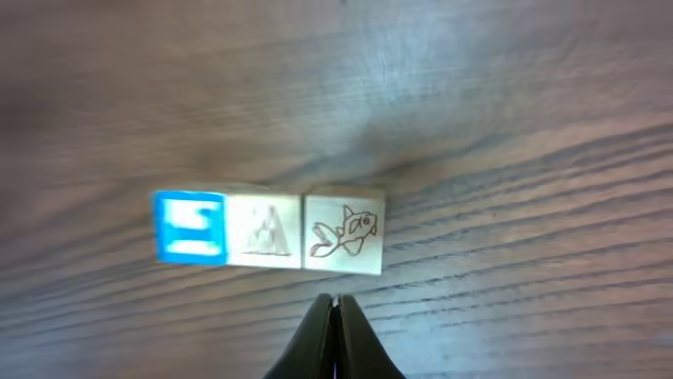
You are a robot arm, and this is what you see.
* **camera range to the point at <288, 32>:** 15.0 centimetres
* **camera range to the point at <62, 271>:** 18.7 centimetres
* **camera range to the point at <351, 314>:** 7.9 centimetres
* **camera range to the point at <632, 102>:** 13.4 centimetres
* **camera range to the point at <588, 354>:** 15.2 centimetres
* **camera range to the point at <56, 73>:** 17.0 centimetres
